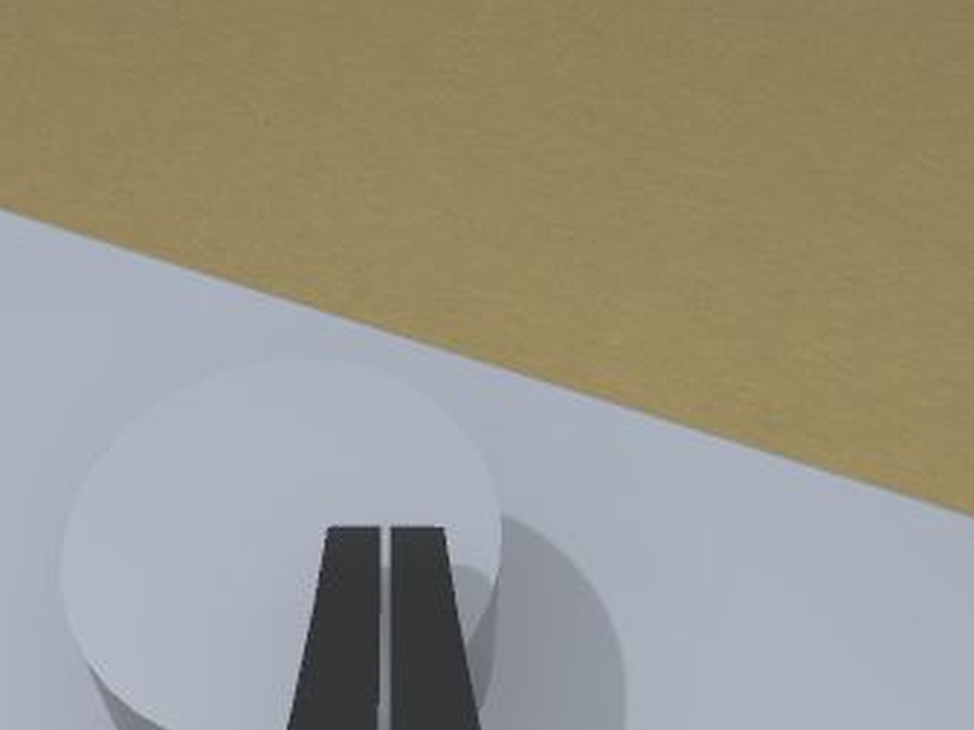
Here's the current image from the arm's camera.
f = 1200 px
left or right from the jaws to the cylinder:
left
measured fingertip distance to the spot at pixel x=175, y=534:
1 in
